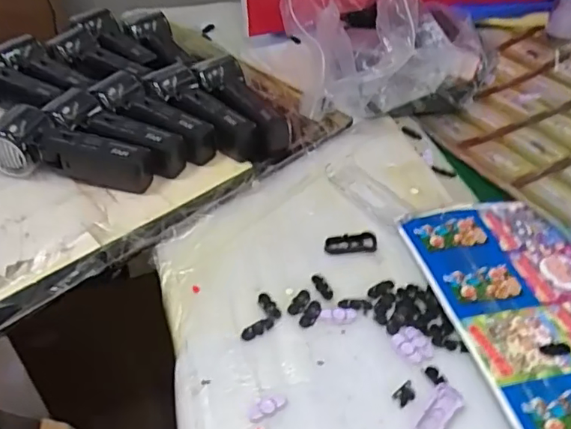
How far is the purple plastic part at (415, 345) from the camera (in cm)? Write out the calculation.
Endpoints: (398, 330), (428, 360)
Actual span ≈ 3.4 cm
Span in pixels = √((428 − 398)² + (360 − 330)²) = 42 px
Focal length ≈ 550 px
Depth = focal length × actual span ÷ span in pixels = 550 × 3.4 ÷ 42 = 44.5 cm
